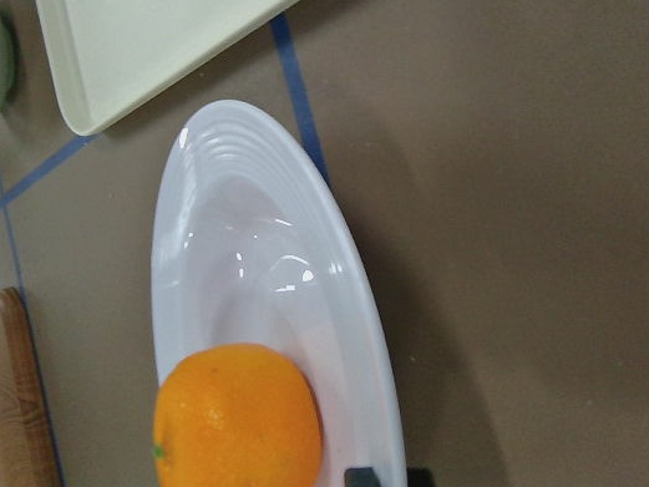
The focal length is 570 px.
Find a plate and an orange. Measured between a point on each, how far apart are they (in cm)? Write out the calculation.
Plate: at (264, 253), depth ≈ 24.9 cm
Orange: at (239, 421), depth ≈ 20.0 cm
Offset in the image plane ≈ 5.3 cm
Depth offset = 24.9 - 20.0 = 4.9 cm
Straight-line distance = √(offset in the image plane² + depth offset²) = √(5.3² + 4.9²) = 7.2 cm
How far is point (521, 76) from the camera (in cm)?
18.2
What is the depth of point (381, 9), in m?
0.215
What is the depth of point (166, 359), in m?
0.296
